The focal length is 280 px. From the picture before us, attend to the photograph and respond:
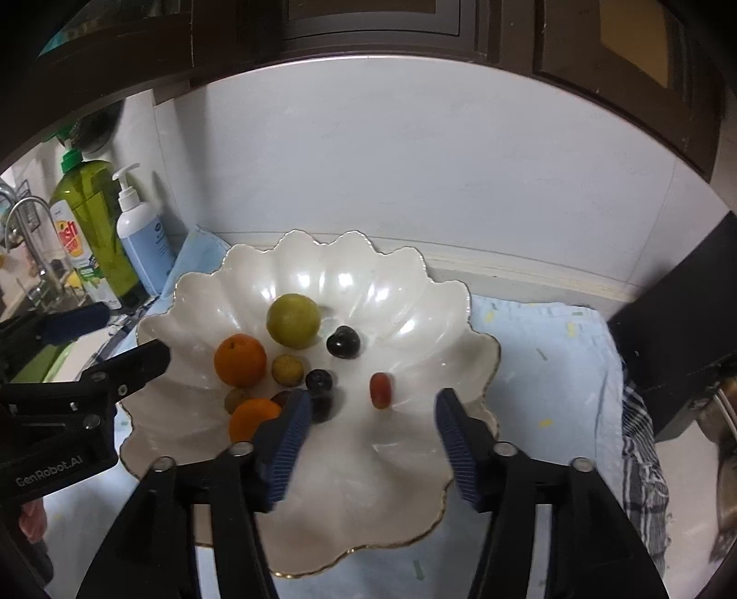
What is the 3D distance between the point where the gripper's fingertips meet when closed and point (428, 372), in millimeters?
93

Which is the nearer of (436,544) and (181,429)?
(436,544)

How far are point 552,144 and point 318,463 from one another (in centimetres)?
32.4

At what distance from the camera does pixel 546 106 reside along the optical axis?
0.512ft

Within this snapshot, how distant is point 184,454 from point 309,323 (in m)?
0.15

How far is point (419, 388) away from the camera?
208 mm

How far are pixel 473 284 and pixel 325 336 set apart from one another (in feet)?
0.53

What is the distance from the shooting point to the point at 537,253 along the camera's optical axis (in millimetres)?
265

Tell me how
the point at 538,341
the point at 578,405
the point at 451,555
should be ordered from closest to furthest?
the point at 451,555 → the point at 578,405 → the point at 538,341

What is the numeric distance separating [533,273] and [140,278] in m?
0.49

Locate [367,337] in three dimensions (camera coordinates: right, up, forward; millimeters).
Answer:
(-5, -18, 255)

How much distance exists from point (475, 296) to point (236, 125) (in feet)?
1.01

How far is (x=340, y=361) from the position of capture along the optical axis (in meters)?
0.24

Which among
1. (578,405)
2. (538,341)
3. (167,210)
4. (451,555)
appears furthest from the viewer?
(167,210)

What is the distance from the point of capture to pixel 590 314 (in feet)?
0.79

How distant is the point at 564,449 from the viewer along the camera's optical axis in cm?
18.1

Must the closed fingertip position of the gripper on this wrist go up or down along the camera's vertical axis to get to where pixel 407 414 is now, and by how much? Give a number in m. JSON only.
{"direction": "down", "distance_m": 0.034}

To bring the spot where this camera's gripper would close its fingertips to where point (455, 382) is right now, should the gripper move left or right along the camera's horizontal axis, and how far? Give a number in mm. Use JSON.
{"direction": "right", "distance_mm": 56}

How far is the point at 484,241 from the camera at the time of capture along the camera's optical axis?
270mm

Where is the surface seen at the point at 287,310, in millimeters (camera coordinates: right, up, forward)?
(-69, 5, 226)

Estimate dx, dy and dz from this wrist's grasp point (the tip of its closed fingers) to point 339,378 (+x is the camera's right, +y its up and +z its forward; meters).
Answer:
(-0.028, -0.014, 0.102)

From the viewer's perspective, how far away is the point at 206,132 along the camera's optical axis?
0.21m

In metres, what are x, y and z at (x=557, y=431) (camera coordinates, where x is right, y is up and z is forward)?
(0.159, -0.098, 0.192)

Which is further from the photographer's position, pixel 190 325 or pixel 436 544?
pixel 190 325

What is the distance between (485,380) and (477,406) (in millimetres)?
18

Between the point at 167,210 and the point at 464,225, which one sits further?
the point at 167,210

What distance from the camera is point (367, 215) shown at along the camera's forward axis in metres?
0.27
